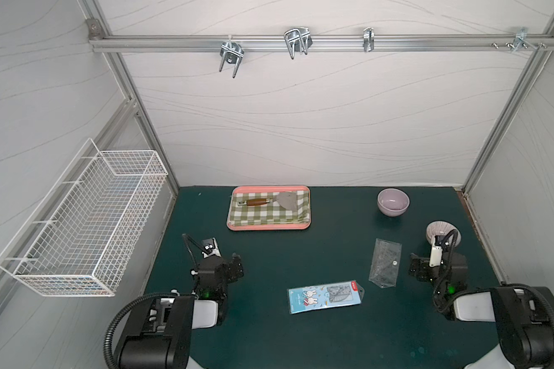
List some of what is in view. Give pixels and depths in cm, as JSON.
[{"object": "aluminium top crossbar", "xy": [97, 42], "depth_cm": 78.1}, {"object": "small metal bracket", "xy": [368, 43], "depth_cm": 79.4}, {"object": "metal corner bracket", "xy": [521, 35], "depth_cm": 77.8}]
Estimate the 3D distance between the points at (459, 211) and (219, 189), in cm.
94.9
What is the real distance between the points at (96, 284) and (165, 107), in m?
0.641
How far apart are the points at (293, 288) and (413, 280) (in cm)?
36.3
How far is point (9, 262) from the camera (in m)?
0.559
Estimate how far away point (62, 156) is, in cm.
69.3
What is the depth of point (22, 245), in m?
0.581
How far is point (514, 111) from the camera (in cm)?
98.2
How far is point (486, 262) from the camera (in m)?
1.041
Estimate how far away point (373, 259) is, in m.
1.034
